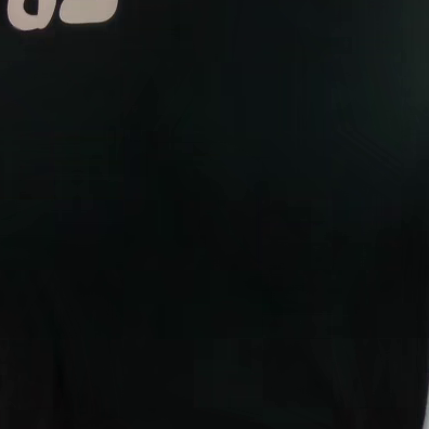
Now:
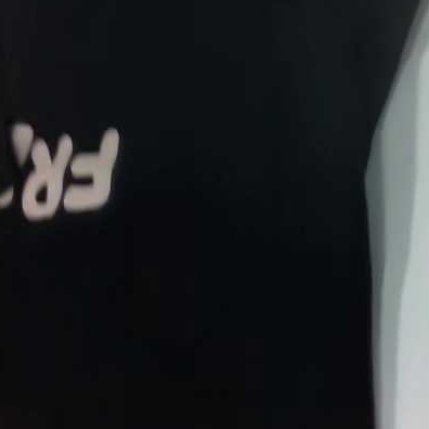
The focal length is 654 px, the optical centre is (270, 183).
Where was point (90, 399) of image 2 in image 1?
[100, 235]
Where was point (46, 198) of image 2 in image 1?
[37, 5]
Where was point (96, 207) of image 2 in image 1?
[101, 18]
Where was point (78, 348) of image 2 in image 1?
[84, 180]
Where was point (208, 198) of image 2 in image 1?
[241, 19]
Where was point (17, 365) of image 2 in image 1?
[13, 194]
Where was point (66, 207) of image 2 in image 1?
[63, 17]
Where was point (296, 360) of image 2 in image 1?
[342, 208]
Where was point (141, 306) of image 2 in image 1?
[158, 138]
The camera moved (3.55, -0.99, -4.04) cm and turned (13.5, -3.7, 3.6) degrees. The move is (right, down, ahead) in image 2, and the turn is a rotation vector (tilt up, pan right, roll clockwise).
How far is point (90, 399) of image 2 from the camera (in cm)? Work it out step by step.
Same point in image 1: (100, 235)
Lens distortion: small
With the camera's turn undone = (100, 235) rotated by (-13.5, 3.7, -3.6) degrees = (146, 404)
Shift in x = 146 - 90 = 56 px
Pixels from centre = 146 - 270 = -124 px
Depth = (focal length × move right - pixels from centre × move ahead) / shift = (654 × 3.55 - (-124) × (-4.04)) / 56 = (2321.7 - 500.96) / 56 = 1820.74 / 56 = 32.5 cm
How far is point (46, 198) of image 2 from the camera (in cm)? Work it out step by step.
Same point in image 1: (37, 5)
Lens distortion: small
With the camera's turn undone = (37, 5) rotated by (-13.5, 3.7, -3.6) degrees = (85, 178)
Shift in x = 85 - 46 = 39 px
Pixels from centre = 85 - 270 = -185 px
Depth = (focal length × move right - pixels from centre × move ahead) / shift = (654 × 3.55 - (-185) × (-4.04)) / 39 = (2321.7 - 747.4) / 39 = 1574.3 / 39 = 40.4 cm
